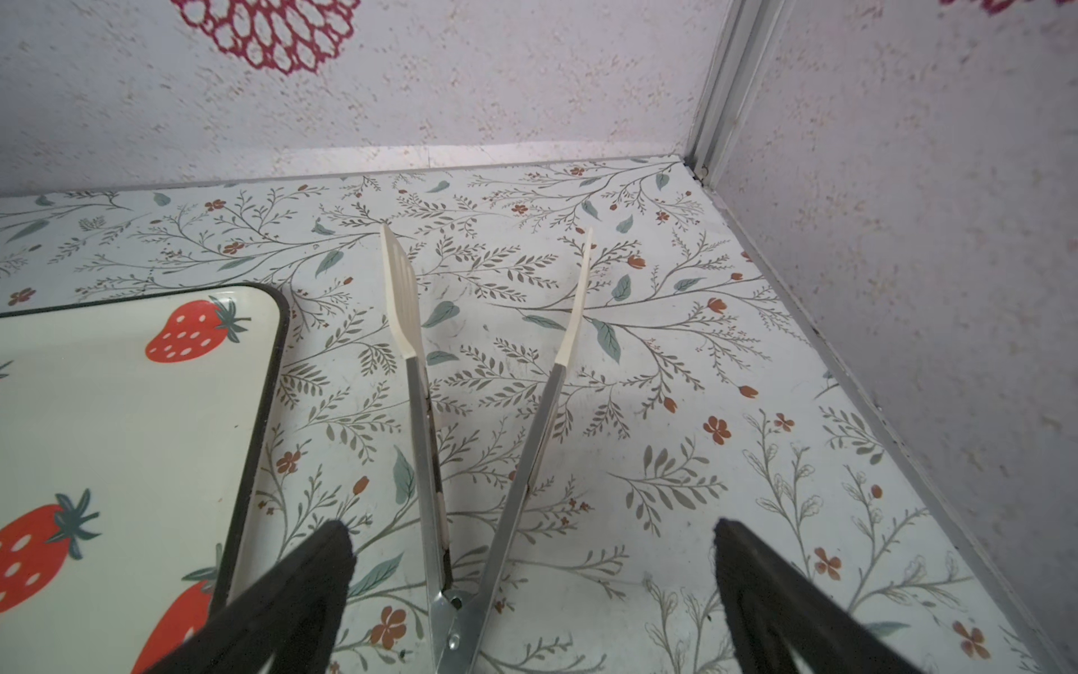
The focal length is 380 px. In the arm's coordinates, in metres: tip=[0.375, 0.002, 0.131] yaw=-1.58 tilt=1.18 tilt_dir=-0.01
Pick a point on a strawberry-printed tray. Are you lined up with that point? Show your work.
Strawberry-printed tray: at (136, 385)
Spot straight below the gripper: (533, 608)
Offset right in the image ≈ -0.259 m
Offset up in the image ≈ 0.115 m
Image right, in the arm's axes = (cos(yaw), sin(yaw)) = (cos(-1.58), sin(-1.58)) = (-0.009, -1.000)
Image up, in the arm's axes = (-sin(yaw), cos(yaw)) = (1.000, -0.009)
Move = offset right × image right + offset up × image up = -0.259 × (-0.009, -1.000) + 0.115 × (1.000, -0.009) = (0.117, 0.258) m
Goal = tip + move = (0.375, 0.002) + (0.117, 0.258) = (0.492, 0.260) m
Distance to move = √(0.117² + 0.258²) = 0.283 m
Lined up (within 0.02 m)? 0.283 ≥ 0.02, so no
